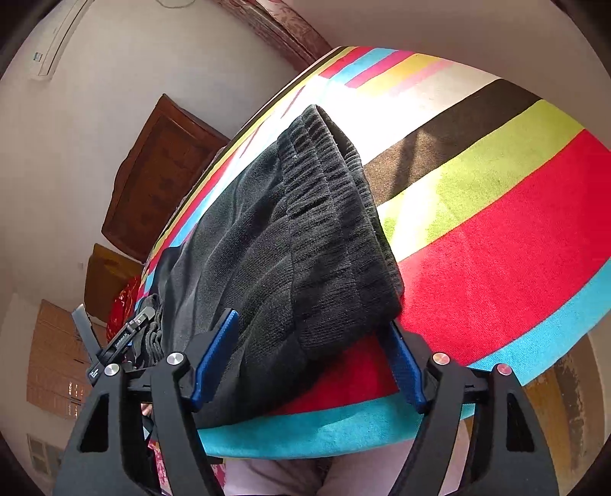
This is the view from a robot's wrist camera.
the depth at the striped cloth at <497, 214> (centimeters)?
9.0 centimeters
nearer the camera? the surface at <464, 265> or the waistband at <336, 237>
The surface at <464, 265>
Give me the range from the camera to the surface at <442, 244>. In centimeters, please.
10.8 centimeters
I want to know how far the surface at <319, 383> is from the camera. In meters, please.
0.123 meters
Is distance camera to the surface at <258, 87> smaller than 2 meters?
Yes
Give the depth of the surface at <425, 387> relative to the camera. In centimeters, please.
6.2 centimeters
